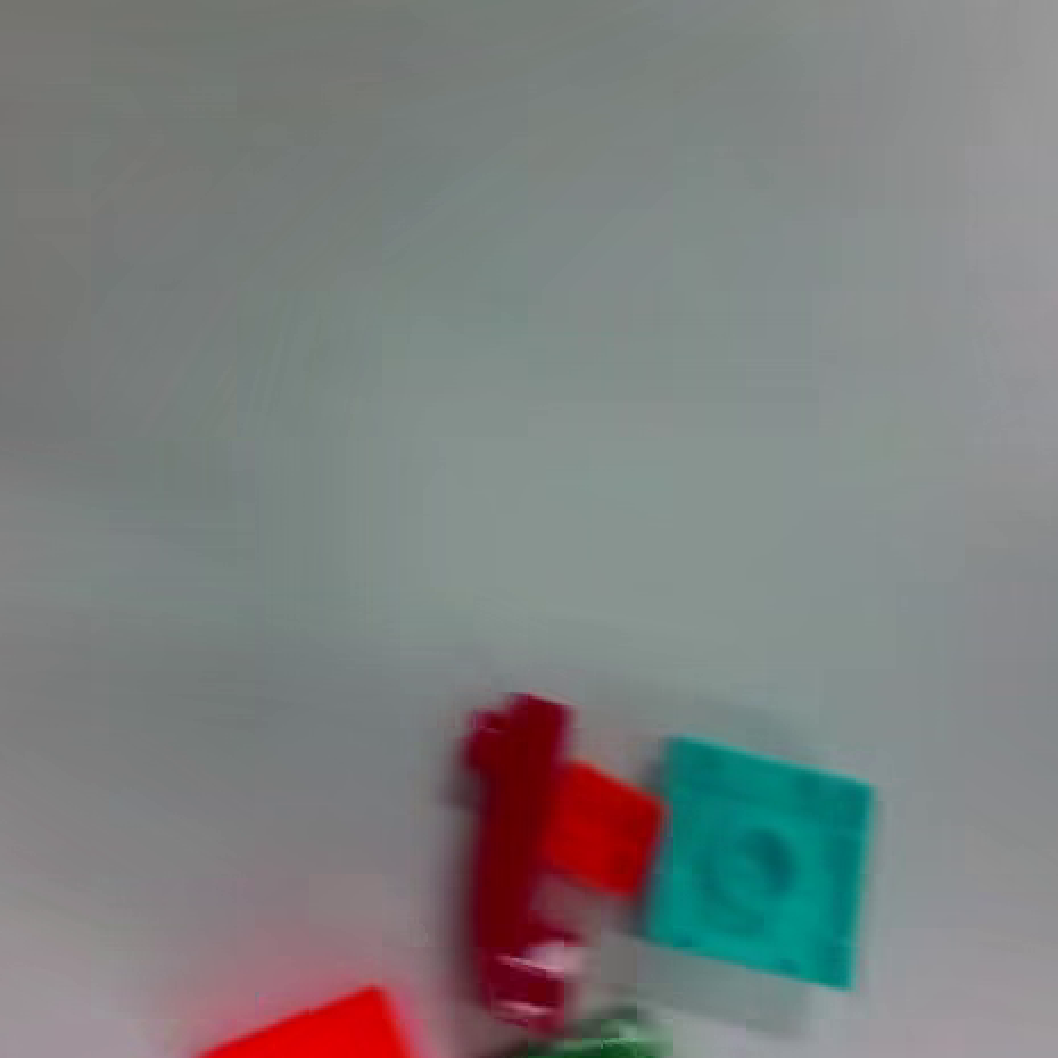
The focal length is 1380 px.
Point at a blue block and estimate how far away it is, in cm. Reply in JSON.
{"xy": [758, 865], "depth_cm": 21.3}
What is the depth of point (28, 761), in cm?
21.6
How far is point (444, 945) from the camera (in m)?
0.216
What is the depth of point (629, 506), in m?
0.231
